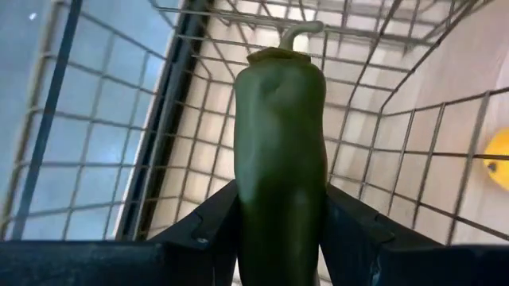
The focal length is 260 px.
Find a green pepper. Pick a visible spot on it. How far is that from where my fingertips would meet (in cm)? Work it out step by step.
Where the fingertips would meet: at (280, 190), depth ≈ 11.0 cm
Green pepper: at (280, 155), depth ≈ 8.2 cm
Forward = object depth − fingertip depth = 8.2 − 11.0 = -2.8 cm
Right of the fingertips ≈ -0.3 cm
Down from the fingertips ≈ -1.6 cm
Straight-line distance = √(forward² + right² + down²) = √((-2.8)² + (-0.3)² + (-1.6)²) = 3.2 cm
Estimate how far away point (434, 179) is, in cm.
19.8
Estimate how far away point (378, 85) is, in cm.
21.1
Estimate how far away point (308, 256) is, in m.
0.085
